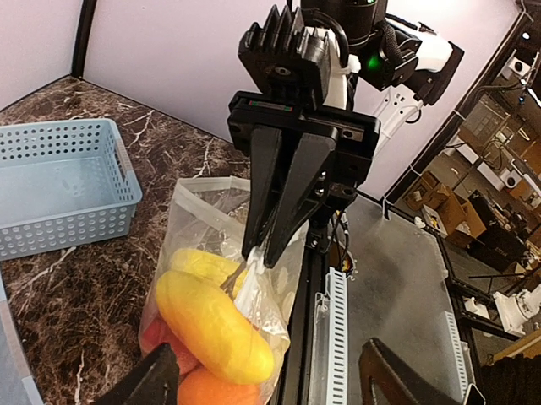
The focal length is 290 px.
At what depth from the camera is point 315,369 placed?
14.82 inches

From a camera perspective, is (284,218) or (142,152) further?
(142,152)

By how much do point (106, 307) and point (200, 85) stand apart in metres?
0.575

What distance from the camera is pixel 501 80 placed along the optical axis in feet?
1.686

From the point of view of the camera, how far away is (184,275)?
0.216 meters

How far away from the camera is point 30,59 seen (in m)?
0.477

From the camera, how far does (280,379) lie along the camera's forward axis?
348 mm

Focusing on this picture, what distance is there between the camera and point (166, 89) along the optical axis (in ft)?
2.328

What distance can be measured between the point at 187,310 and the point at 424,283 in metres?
0.660

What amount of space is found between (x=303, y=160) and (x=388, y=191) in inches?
28.50

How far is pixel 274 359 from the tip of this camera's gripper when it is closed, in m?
0.108

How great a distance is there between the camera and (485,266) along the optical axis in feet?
8.927

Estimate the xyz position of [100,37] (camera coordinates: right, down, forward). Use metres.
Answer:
(-0.459, -0.470, 0.634)

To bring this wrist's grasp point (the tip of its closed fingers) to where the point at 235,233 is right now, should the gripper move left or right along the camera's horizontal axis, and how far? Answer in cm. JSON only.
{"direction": "left", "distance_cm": 2.2}

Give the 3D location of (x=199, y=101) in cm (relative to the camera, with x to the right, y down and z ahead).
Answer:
(-16.8, -26.9, 71.8)

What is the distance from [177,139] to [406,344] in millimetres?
654

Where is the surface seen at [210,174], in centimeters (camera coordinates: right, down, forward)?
(-10.8, -6.2, 59.3)

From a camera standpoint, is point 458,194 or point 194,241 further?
point 458,194

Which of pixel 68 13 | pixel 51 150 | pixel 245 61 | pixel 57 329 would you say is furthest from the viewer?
pixel 68 13

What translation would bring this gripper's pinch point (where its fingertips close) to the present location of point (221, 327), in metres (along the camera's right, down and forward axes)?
(-0.032, 0.033, 0.097)

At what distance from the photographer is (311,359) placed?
38.8cm

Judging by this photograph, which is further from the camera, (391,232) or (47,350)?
(391,232)

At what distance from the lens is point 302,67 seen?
108 mm

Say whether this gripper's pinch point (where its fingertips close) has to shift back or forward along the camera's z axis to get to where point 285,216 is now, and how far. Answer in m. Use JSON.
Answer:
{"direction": "forward", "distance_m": 0.068}

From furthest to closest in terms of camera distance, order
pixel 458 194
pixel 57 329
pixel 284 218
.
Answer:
pixel 458 194, pixel 57 329, pixel 284 218

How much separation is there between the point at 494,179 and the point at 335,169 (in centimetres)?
71.0

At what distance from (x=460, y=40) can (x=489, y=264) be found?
3.420 metres
